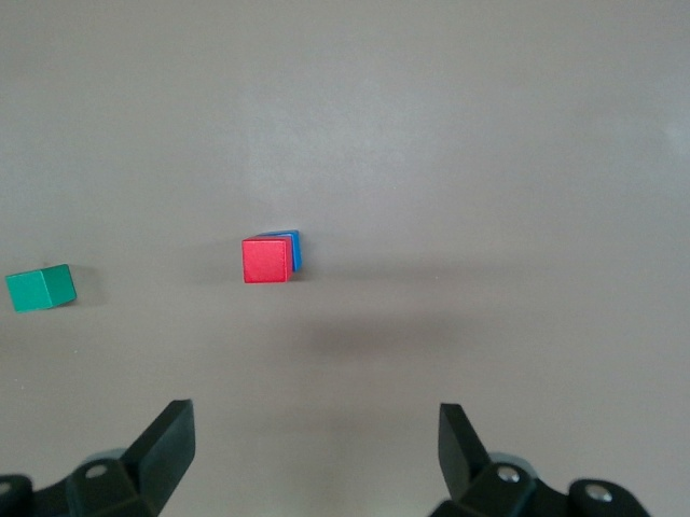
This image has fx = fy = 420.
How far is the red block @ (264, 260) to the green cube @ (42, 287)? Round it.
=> ~30 cm.
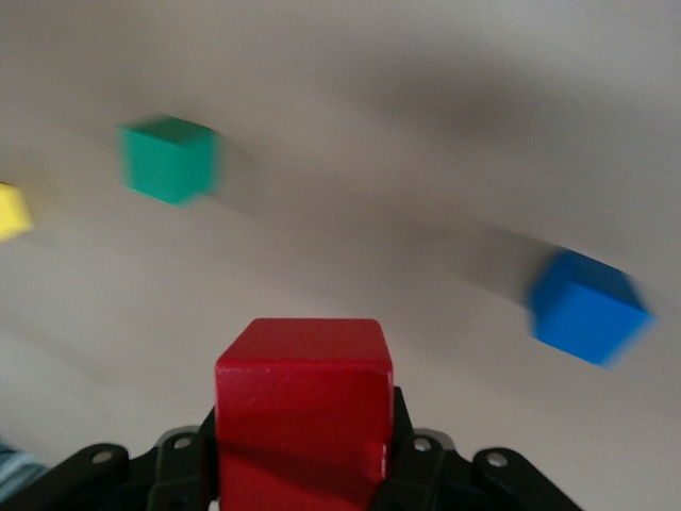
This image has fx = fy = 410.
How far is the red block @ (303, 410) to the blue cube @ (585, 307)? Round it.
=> ~21 cm.
